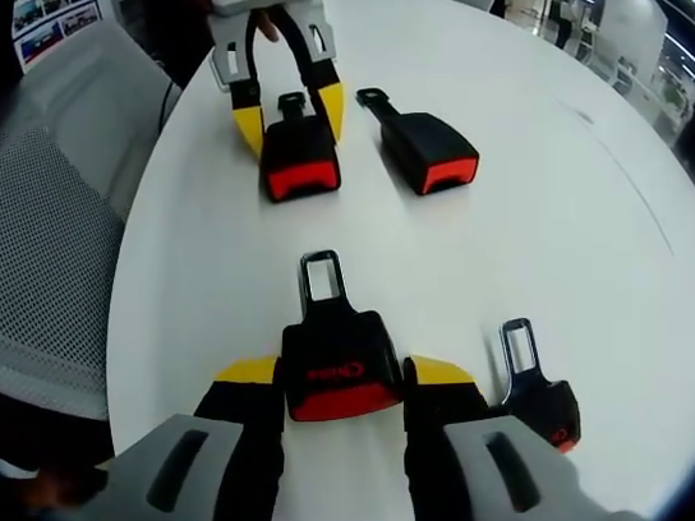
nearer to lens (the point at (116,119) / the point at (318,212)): The point at (318,212)
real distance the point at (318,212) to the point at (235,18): 16.8 cm
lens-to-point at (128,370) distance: 12.1 cm
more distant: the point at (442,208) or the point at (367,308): The point at (442,208)
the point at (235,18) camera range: 12.7 cm
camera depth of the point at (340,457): 10.6 cm
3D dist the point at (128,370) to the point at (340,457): 14.0 cm
